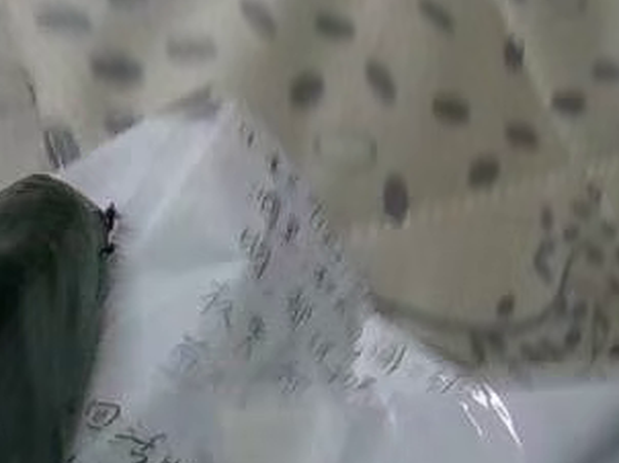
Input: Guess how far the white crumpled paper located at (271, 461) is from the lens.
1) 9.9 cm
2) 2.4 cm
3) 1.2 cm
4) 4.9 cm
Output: 1
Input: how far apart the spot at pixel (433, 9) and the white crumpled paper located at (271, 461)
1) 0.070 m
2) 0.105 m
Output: 2
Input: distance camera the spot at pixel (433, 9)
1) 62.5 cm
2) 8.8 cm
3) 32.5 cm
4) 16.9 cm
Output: 4
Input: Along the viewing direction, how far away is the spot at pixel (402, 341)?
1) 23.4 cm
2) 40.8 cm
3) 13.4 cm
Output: 3
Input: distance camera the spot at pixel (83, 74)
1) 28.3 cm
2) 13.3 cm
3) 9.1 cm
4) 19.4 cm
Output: 2
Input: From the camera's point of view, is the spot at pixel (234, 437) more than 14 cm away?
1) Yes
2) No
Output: 2
